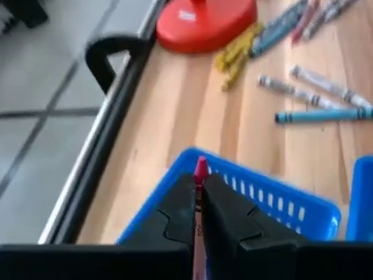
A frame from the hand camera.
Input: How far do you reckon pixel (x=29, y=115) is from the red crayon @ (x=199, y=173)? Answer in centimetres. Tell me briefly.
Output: About 215.5 centimetres apart.
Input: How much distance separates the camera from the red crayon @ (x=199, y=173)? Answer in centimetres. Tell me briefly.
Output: Estimated at 10.4 centimetres.
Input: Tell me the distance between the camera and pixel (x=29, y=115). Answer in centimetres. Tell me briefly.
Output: Around 194.0 centimetres.
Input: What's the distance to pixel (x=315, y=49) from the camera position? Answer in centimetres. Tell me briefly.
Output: Maybe 33.3 centimetres.
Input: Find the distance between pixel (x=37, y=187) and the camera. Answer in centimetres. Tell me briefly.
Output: Looks like 150.1 centimetres.
